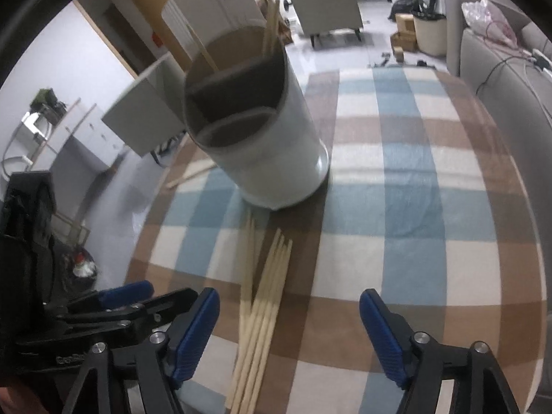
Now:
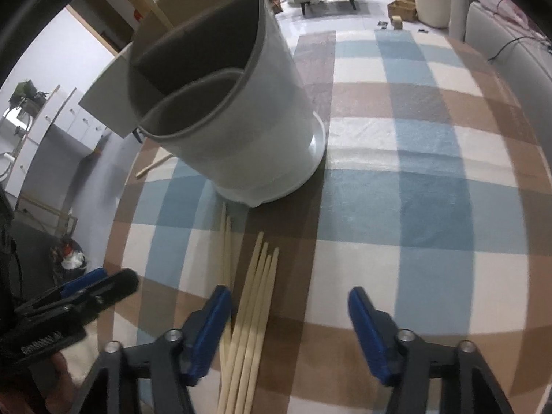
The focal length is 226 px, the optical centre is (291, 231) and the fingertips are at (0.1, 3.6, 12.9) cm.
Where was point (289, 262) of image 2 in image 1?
[300, 250]
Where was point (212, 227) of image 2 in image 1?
[238, 226]
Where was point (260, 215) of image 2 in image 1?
[278, 217]
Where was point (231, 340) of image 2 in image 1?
[250, 313]
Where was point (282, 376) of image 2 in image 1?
[292, 342]
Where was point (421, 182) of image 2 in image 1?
[403, 190]
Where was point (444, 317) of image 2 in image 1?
[423, 292]
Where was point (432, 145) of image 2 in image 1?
[412, 162]
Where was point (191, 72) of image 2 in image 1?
[233, 106]
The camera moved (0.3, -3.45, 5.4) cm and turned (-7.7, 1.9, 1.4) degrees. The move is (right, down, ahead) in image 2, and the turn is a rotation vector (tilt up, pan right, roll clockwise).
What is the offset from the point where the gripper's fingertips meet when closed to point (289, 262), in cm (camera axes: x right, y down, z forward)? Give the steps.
Same point in image 1: (300, 250)
Lens distortion: small
Without the rotation = (300, 250) rotated by (7.7, -1.9, -1.4) degrees = (293, 219)
Disparity in y = 219 - 262 = -43 px
Pixels from centre = 219 - 231 = -12 px
Depth = (focal length × move down - pixels from centre × move ahead) / disparity = (226 × (-3.45) - (-12) × 5.4) / (-43) = (-779.7 - (-64.8)) / (-43) = -714.9 / (-43) = 16.6 cm
Right of the camera = (x - centre x) × depth / focal length = (289 - 291) × 16.6 / 226 = -0.1 cm
Down from the camera = (y - centre y) × depth / focal length = (262 - 231) × 16.6 / 226 = 2.3 cm
From the fingertips = (right, down, depth) - fingertips = (-0.1, 2.3, 16.6) - (0.1, 3.6, 12.9) = (-0.2, -1.3, 3.7) cm
Between the fingers? no
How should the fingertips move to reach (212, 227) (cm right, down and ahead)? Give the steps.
Same point in image 1: (238, 226)
Lens distortion: small
Without the rotation = (238, 226) rotated by (7.7, -1.9, -1.4) degrees = (229, 197)
Disparity in y = 197 - 227 = -30 px
Pixels from centre = 197 - 231 = -34 px
Depth = (focal length × move down - pixels from centre × move ahead) / disparity = (226 × (-3.45) - (-34) × 5.4) / (-30) = (-779.7 - (-183.6)) / (-30) = -596.1 / (-30) = 19.9 cm
Right of the camera ≈ -7.3 cm
Down from the camera ≈ -0.3 cm
From the fingertips = (right, down, depth) - fingertips = (-7.3, -0.3, 19.9) - (0.1, 3.6, 12.9) = (-7.4, -3.9, 7.0) cm
Between the fingers? no
